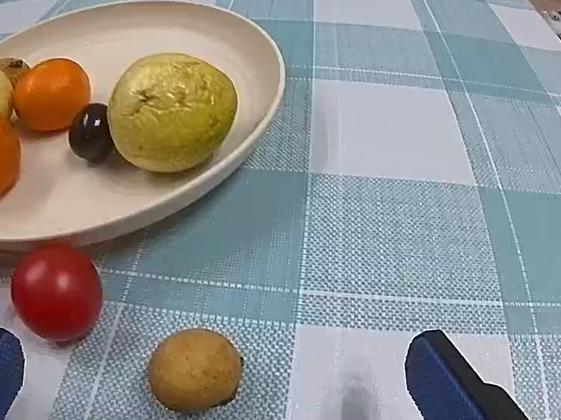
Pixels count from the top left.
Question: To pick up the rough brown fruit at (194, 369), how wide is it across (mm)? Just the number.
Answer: 26

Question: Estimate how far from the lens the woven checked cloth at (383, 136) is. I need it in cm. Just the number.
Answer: 20.9

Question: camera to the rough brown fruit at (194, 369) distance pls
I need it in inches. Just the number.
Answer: 4.7

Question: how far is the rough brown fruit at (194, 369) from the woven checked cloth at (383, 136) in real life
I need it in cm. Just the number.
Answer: 14.6

